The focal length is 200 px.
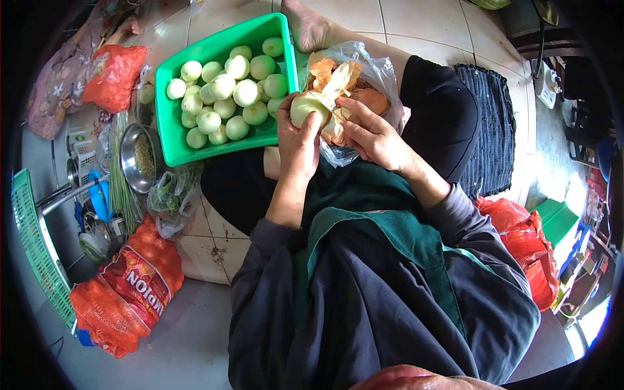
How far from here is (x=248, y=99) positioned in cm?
37.5

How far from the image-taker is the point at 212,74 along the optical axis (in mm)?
393

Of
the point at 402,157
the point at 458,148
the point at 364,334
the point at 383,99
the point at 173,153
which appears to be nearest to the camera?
the point at 364,334

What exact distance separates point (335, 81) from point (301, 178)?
0.512 feet

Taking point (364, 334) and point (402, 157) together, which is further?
point (402, 157)

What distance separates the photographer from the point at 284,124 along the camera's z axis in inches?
11.03

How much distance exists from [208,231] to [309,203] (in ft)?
1.462

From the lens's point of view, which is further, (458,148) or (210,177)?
(210,177)

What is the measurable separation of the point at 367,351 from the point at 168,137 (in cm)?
60.0

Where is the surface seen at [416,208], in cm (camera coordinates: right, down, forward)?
(18.3, 1.4, 34.1)

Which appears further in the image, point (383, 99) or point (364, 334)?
point (383, 99)

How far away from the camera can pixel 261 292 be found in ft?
0.780

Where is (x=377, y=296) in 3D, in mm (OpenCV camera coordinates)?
(55, 88, 162)

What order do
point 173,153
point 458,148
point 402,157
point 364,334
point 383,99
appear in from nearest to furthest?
point 364,334 < point 402,157 < point 458,148 < point 383,99 < point 173,153

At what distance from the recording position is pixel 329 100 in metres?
0.256

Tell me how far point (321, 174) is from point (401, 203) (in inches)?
7.15

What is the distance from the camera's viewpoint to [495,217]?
0.417 m

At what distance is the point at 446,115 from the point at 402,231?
223 mm

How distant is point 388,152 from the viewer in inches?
9.63

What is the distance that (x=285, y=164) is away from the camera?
11.37 inches

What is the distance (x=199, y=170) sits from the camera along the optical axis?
0.513 metres

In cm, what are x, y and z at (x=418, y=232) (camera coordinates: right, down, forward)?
(13.8, 4.4, 24.8)

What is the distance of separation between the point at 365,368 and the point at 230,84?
51.7 cm
